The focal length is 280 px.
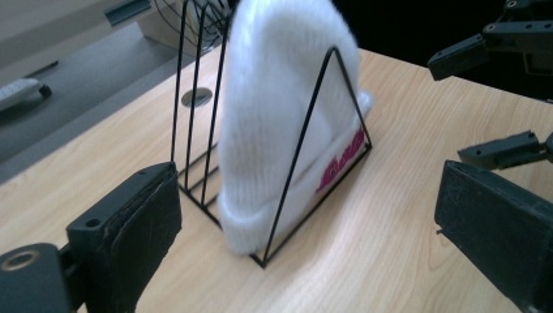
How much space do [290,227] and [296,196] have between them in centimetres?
4.5

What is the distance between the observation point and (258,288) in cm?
25.7

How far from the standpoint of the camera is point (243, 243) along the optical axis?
0.846 feet

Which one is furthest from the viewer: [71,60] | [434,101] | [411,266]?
[71,60]

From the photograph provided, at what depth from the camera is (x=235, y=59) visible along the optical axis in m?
0.176

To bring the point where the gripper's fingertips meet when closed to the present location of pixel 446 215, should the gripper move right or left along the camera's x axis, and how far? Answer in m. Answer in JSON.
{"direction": "right", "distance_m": 0.043}

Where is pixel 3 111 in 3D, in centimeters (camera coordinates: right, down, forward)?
(-142.1, -23.5, 146.2)

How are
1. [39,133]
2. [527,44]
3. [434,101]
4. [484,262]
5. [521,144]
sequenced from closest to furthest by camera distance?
[484,262]
[521,144]
[527,44]
[434,101]
[39,133]

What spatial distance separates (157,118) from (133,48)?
1636 millimetres

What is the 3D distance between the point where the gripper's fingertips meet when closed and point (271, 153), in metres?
0.098

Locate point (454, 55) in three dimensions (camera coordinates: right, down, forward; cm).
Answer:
(14.3, -8.2, 22.6)

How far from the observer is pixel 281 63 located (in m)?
0.183

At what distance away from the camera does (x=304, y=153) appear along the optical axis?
0.241 meters

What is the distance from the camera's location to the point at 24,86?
4.628 ft

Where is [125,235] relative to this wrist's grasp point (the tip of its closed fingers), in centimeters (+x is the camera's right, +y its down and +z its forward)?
(-4.3, 1.0, -5.1)

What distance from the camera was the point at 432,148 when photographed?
0.337m

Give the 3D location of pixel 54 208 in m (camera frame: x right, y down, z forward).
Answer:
(-0.265, 0.061, 0.334)

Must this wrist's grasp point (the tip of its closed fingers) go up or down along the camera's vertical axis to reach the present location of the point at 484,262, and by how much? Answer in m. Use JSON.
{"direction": "down", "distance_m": 0.021}

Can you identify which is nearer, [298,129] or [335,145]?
[298,129]

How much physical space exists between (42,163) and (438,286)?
0.493 m

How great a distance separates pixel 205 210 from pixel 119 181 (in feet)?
0.420

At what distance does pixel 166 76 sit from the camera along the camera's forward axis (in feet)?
5.032

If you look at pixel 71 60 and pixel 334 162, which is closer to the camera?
pixel 334 162

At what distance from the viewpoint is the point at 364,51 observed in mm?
479

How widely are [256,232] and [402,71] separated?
0.345 m

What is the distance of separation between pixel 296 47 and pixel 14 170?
1526 millimetres

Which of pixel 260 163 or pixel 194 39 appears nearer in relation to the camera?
pixel 260 163
